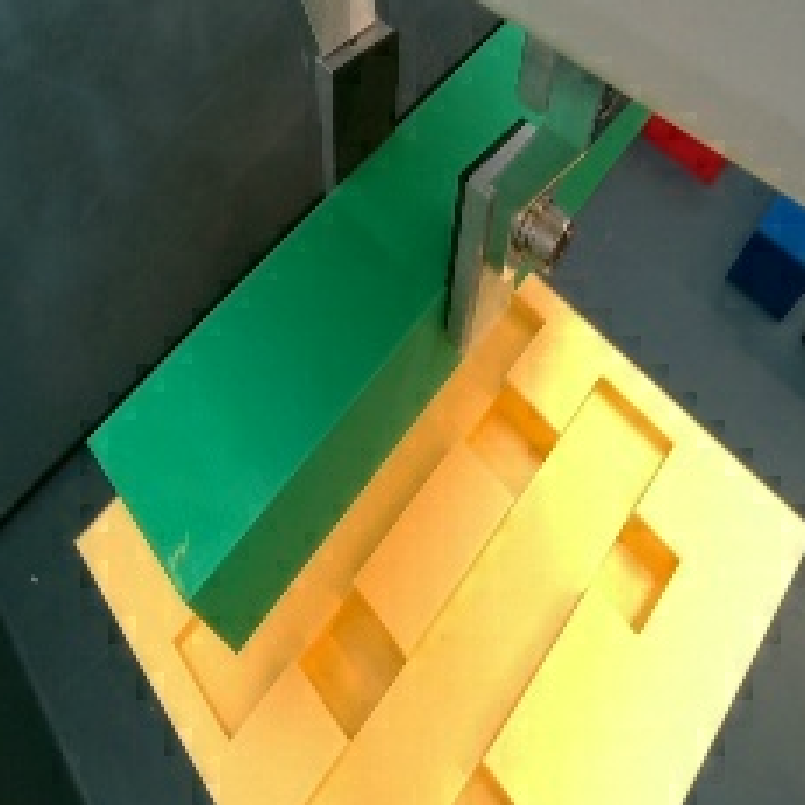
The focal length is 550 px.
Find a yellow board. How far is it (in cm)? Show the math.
Position in the image: (558, 589)
Opposite edges: (197, 761), (740, 469)
Size in the image = sqrt((740 - 197)**2 + (761 - 469)**2) = 617 px
Physical size ~ 24.8 cm
Distance = focal length * physical size / size in the image = 550 * 24.8 / 617 = 22.1 cm
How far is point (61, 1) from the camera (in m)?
0.290
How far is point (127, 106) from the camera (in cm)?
31.2
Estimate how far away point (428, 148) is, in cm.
14.7
